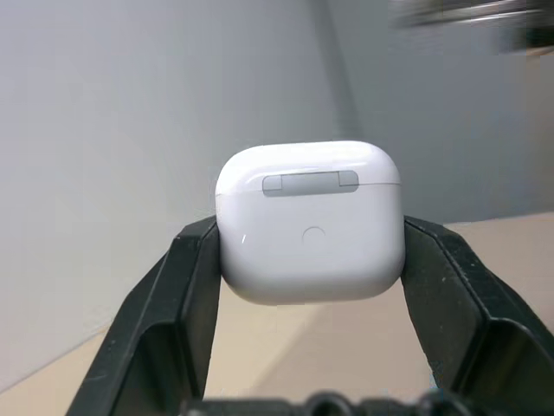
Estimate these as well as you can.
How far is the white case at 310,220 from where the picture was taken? around 0.09 m
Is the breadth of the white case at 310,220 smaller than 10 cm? yes
